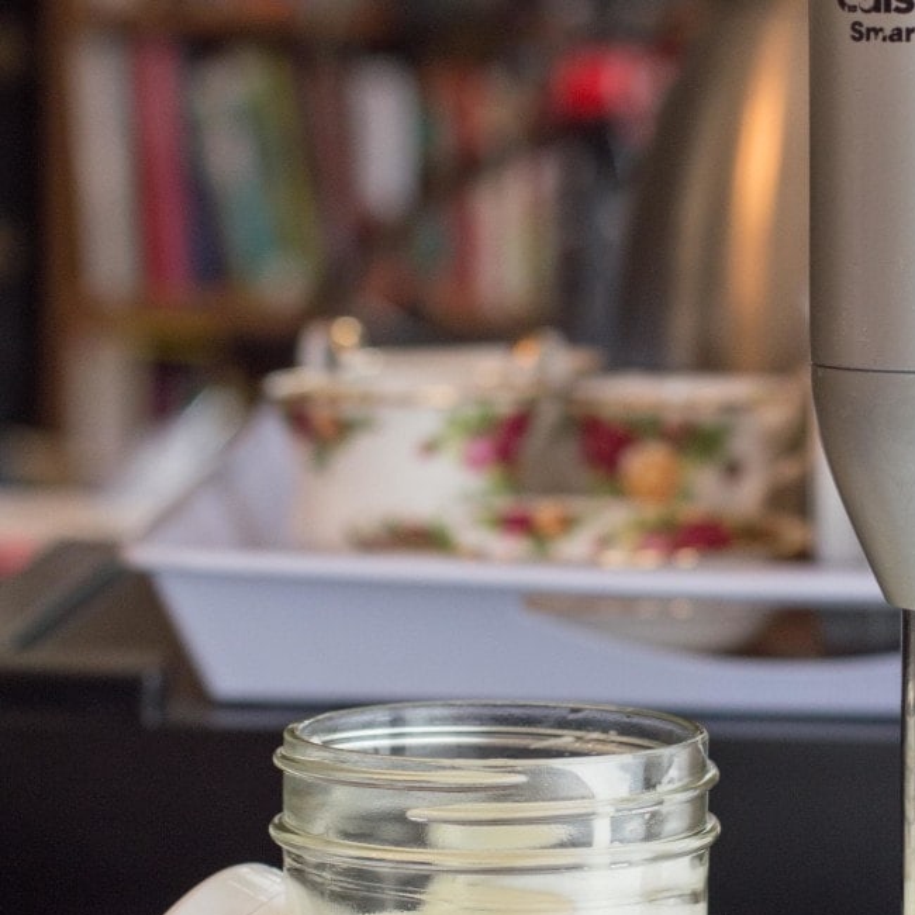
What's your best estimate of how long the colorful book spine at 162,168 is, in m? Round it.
0.2 meters
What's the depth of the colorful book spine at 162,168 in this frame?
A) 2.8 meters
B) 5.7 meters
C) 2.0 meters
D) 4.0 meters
A
